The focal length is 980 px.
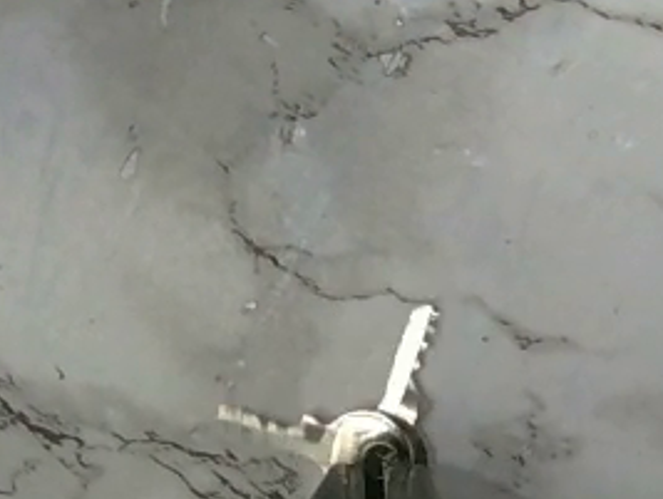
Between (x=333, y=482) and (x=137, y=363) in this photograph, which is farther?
(x=137, y=363)

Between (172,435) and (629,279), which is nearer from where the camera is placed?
(629,279)

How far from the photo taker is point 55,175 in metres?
0.16

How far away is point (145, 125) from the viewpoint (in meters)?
0.16

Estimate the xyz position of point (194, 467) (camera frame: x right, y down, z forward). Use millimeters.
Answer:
(-23, 36, 162)

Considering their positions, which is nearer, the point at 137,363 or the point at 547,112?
the point at 547,112

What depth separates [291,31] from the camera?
0.15 metres

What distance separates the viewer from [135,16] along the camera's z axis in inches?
6.13

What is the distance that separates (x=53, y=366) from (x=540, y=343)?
0.08m

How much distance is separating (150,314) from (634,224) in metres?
0.08

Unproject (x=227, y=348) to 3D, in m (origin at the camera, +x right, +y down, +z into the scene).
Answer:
(-0.016, 0.016, 0.158)

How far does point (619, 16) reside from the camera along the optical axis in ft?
0.45

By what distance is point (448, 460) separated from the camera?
150mm

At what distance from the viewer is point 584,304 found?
14.2 cm

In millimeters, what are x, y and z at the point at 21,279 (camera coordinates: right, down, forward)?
(-51, 5, 166)

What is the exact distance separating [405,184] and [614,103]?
0.03 meters

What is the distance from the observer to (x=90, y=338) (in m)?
0.16

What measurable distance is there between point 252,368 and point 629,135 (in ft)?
0.22

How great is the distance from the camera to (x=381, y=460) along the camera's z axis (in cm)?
15.1

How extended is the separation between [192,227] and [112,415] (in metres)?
0.04
